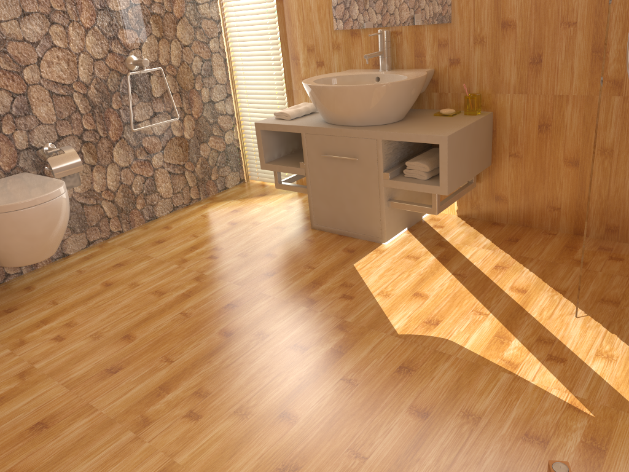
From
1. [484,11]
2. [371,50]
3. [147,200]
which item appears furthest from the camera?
[147,200]

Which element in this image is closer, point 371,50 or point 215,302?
point 215,302

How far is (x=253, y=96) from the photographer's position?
3602mm

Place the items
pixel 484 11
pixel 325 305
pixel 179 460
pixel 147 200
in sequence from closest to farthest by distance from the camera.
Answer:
pixel 179 460 < pixel 325 305 < pixel 484 11 < pixel 147 200

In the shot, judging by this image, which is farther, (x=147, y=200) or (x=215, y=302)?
(x=147, y=200)

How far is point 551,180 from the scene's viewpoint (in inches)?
102

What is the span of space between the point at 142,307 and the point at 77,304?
13.1 inches

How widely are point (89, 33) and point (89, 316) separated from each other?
1491 mm

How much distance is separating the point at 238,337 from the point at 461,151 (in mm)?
1261

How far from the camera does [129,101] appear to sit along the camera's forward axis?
295 cm

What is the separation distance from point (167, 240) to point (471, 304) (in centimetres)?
172

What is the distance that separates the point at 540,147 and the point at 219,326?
5.52 ft

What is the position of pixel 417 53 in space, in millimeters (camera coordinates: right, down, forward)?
(524, -927, 2772)

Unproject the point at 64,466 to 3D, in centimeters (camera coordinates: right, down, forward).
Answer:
(-71, 66, 155)

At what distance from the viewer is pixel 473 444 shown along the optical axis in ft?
4.86

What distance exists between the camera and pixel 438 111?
2.77 meters

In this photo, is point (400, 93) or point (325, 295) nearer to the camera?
point (325, 295)

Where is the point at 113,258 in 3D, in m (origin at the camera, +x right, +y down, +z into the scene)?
(-1.06, 0.12, 2.88)

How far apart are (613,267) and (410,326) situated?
73 centimetres

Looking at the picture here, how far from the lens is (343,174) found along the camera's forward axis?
8.92ft

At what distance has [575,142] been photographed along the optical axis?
2460 mm

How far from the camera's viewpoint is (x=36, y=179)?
2.53 meters

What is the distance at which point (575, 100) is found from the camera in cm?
239
